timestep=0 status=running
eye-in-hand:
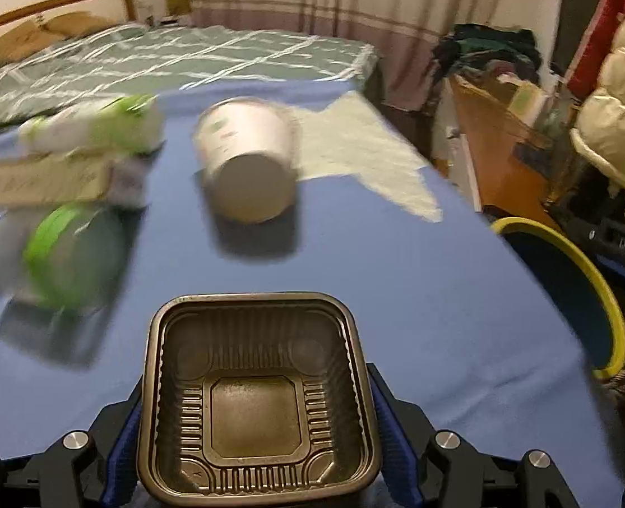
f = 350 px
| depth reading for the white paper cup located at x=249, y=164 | 197 mm |
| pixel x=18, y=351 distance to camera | 129 mm |
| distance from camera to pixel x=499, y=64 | 1642 mm |
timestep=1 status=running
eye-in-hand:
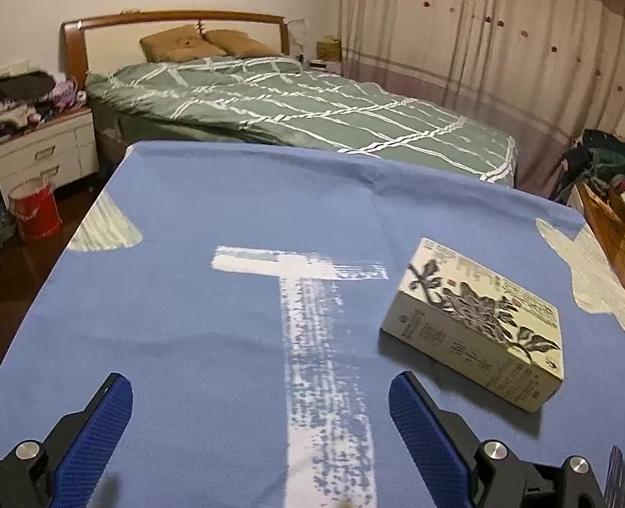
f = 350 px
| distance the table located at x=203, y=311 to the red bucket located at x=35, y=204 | 1582 mm |
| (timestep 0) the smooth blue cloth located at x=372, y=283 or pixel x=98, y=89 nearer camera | the smooth blue cloth located at x=372, y=283 |
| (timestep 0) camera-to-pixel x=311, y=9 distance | 2441 mm |
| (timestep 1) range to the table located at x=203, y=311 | 188 mm |
